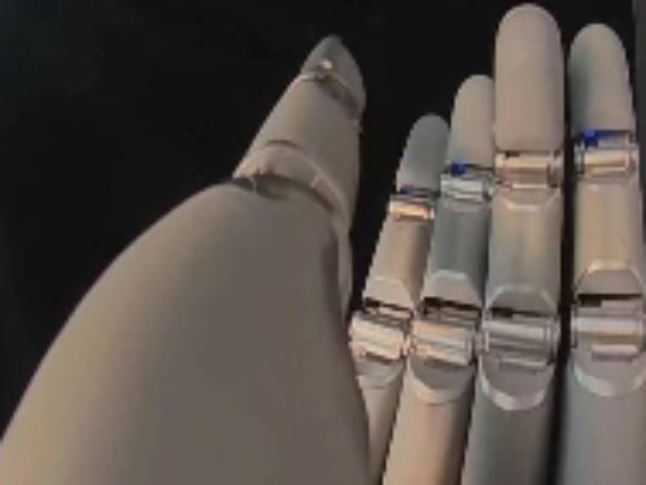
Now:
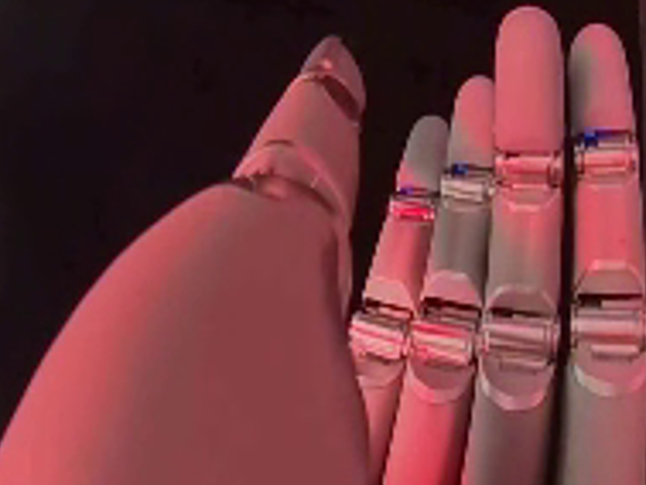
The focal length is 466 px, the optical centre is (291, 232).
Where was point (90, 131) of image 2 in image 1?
[90, 164]
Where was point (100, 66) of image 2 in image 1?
[104, 99]
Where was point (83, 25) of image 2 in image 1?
[89, 56]
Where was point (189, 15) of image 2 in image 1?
[194, 58]
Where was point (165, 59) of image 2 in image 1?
[168, 100]
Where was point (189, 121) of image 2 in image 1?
[188, 165]
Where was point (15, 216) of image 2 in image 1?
[10, 240]
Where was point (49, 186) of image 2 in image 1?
[46, 214]
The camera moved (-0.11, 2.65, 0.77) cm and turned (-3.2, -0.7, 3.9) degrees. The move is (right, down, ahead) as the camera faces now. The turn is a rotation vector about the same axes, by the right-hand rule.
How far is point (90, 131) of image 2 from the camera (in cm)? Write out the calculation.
Same point in image 1: (90, 164)
Lens distortion: too large to triangulate
Depth by eye ≈ 78.3 cm
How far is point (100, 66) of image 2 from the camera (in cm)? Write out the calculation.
Same point in image 1: (104, 99)
Lens distortion: too large to triangulate
Depth by eye ≈ 81.4 cm
